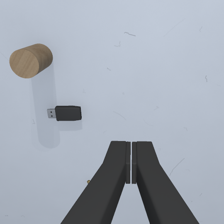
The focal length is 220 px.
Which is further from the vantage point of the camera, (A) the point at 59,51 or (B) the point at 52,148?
(B) the point at 52,148

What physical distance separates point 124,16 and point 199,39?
57 mm

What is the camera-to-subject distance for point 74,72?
0.563ft

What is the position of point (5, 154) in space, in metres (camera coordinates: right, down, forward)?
(-0.097, 0.039, 0.207)

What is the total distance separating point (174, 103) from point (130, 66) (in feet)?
0.16

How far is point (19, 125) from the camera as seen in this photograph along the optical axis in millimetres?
193

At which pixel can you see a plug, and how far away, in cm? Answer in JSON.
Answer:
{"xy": [65, 113], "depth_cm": 18.1}

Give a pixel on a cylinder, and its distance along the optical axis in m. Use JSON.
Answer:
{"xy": [30, 60], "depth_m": 0.140}

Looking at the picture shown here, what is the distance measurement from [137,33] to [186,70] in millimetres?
47

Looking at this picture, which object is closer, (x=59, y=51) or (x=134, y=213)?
(x=59, y=51)

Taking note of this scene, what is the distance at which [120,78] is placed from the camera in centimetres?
17.1

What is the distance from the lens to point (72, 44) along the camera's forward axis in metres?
0.16

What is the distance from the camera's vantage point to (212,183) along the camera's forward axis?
0.686ft

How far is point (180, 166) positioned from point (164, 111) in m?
0.06

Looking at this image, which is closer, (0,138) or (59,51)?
(59,51)

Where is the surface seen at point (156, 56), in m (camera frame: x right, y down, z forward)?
(0.034, -0.042, 0.163)

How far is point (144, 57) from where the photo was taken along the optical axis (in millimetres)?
163

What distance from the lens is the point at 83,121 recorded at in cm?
18.9

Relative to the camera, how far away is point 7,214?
239mm
